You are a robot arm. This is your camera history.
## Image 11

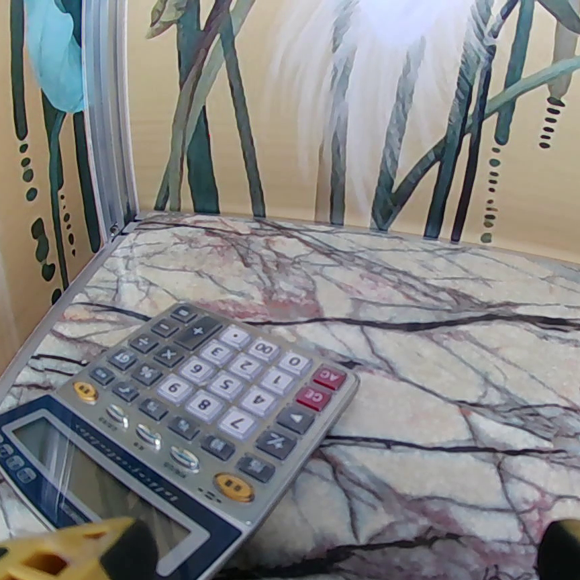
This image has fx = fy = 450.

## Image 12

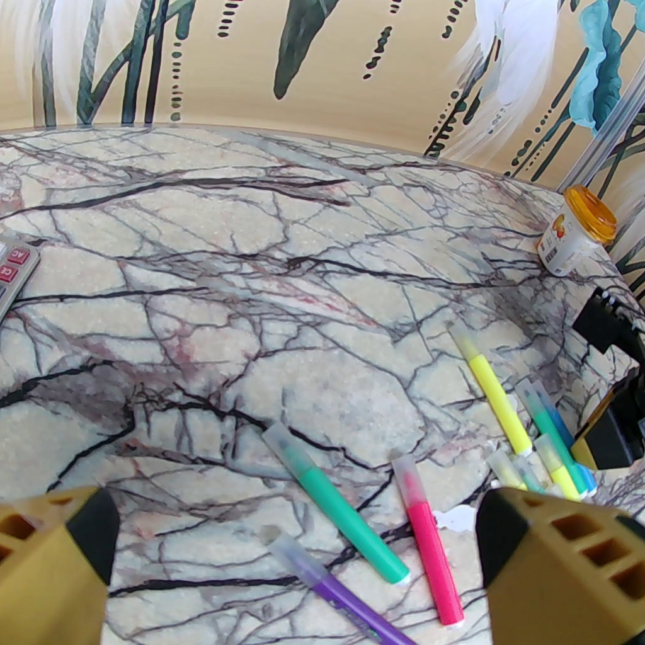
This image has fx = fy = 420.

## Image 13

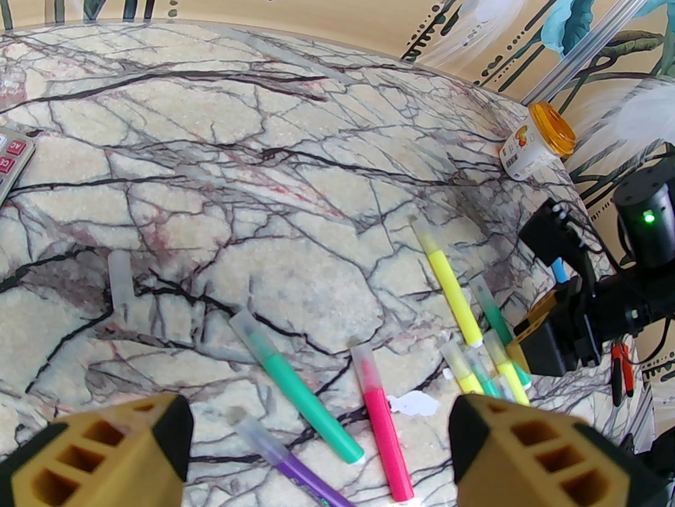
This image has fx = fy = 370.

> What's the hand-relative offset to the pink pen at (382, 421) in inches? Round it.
2 to the right, 6 down, 3 forward
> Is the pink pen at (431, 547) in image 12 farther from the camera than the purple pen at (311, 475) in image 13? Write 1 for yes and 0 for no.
1
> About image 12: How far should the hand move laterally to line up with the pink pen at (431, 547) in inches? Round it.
4 to the right
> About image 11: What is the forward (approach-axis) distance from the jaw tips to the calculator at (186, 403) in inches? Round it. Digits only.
5
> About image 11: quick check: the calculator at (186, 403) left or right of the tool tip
left
